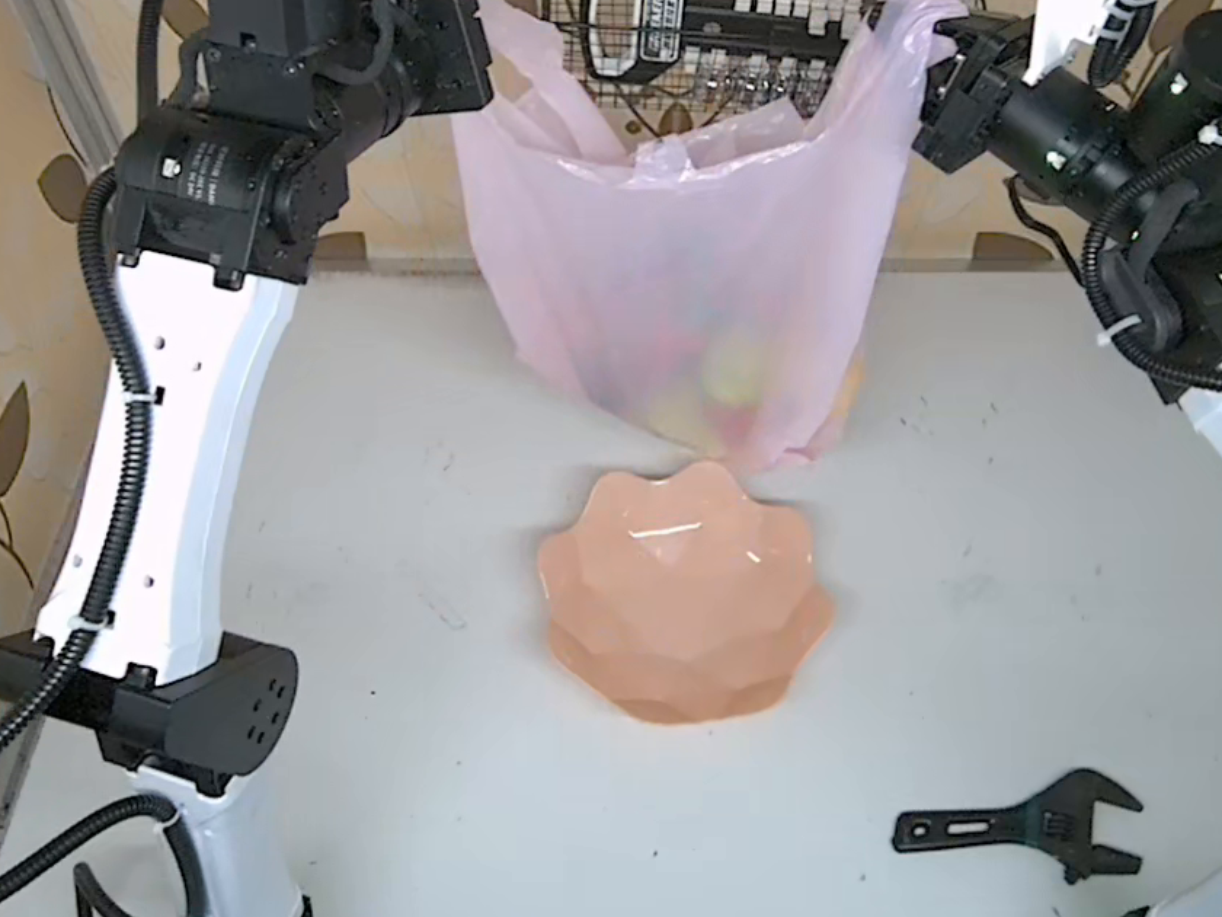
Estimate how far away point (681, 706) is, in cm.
85.9
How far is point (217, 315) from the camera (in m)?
0.443
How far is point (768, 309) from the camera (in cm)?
75.4
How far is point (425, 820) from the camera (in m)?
0.962
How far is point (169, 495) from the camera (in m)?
0.446
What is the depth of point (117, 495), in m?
0.447
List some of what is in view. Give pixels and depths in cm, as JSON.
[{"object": "black adjustable wrench", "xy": [1061, 814], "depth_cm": 83.7}]
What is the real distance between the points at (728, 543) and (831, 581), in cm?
10.0
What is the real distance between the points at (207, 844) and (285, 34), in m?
0.415
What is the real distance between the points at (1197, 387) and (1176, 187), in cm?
9.7
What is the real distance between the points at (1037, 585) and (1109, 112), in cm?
54.2
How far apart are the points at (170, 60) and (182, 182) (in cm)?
70.4
